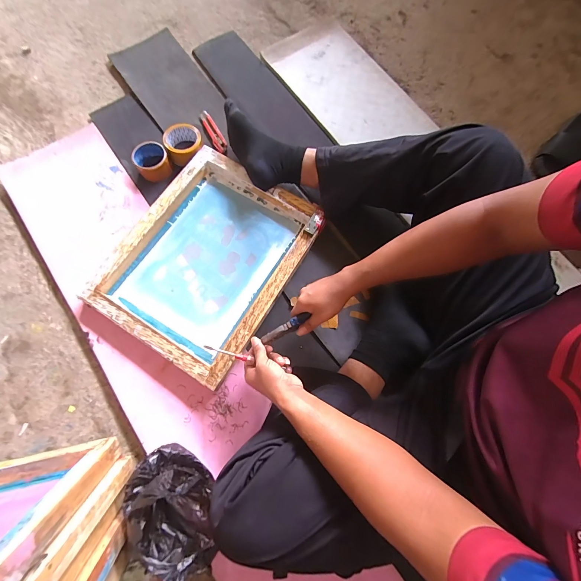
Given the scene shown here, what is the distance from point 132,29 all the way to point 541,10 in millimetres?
1328

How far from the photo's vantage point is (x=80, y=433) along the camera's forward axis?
22.95 inches

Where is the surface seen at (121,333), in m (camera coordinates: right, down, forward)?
(-0.366, 0.092, 0.617)

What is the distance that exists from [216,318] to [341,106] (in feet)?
2.227

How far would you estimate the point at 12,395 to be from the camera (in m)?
0.600

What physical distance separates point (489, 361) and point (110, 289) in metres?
0.726

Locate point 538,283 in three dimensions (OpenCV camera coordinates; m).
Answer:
(0.419, -0.012, 0.481)

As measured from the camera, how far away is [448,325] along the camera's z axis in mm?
538

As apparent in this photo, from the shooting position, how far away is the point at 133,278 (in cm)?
66.0

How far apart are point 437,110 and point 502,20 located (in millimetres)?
469

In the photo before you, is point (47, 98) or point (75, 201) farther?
point (47, 98)

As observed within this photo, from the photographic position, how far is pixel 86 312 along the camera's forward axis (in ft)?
2.042

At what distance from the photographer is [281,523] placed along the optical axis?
1.271ft

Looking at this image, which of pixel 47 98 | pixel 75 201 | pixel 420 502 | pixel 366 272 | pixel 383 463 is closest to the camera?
pixel 420 502

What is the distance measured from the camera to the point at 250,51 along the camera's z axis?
84.8 centimetres

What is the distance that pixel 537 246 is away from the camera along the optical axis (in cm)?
34.6

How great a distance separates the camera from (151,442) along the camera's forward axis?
56.6 centimetres

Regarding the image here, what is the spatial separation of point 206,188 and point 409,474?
718 millimetres

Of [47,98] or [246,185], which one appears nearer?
[246,185]

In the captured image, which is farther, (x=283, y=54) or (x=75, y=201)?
(x=283, y=54)

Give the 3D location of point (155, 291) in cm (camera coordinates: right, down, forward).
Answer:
(-30.8, 0.1, 65.1)

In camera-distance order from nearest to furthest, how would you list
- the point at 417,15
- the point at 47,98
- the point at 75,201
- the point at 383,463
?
the point at 383,463
the point at 75,201
the point at 47,98
the point at 417,15

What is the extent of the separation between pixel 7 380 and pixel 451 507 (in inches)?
32.88
